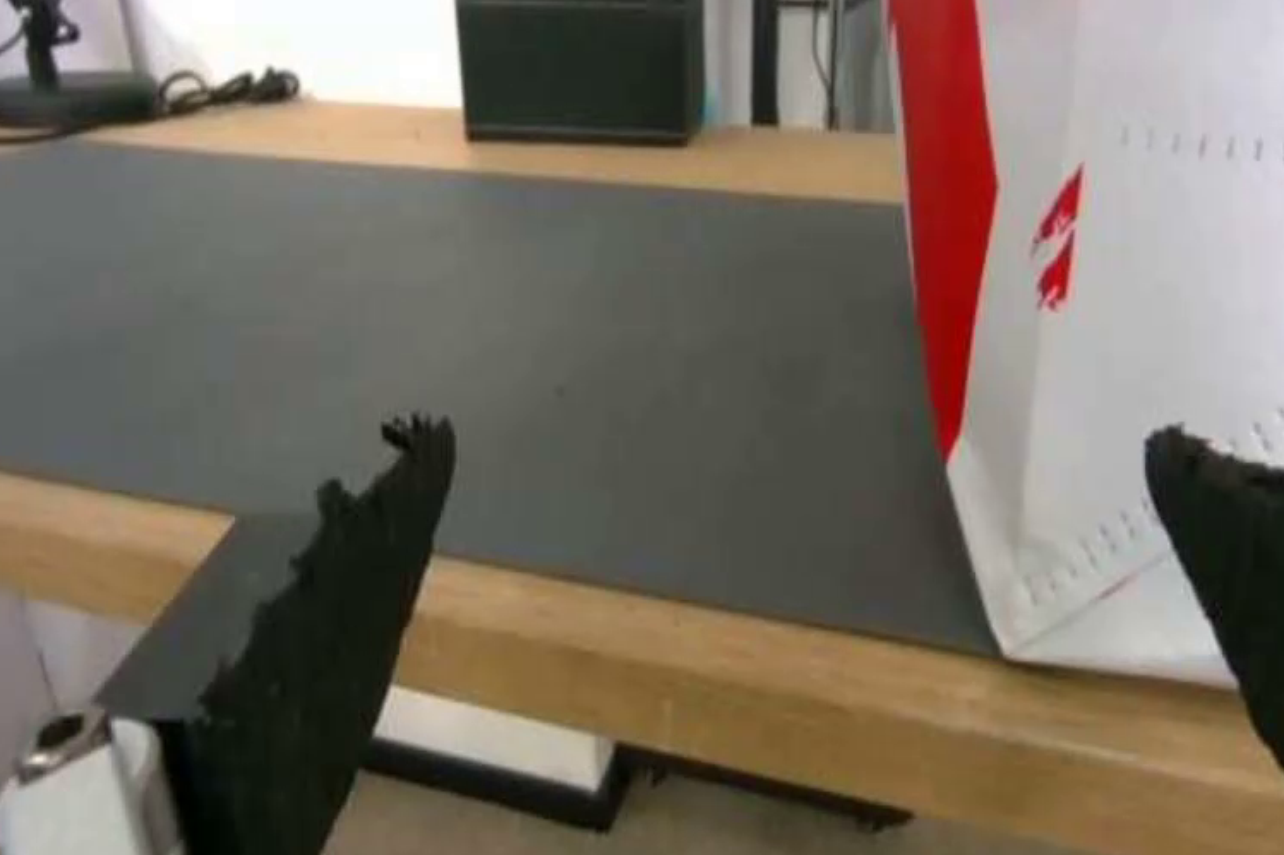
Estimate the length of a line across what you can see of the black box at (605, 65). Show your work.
Actual span: about 21.2 cm
Edge pixels: (460, 65), (702, 65)
Span in the image = 702 - 460 = 242 px
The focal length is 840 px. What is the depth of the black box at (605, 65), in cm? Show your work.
Depth = focal length * actual span / span in the image = 840 * 21.2 / 242 = 73.6 cm
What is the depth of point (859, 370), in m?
0.349
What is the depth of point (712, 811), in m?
1.281
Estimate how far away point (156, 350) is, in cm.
37.5
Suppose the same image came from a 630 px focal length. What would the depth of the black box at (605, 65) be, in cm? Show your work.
Depth = focal length * actual span / span in the image = 630 * 21.2 / 242 = 55.2 cm
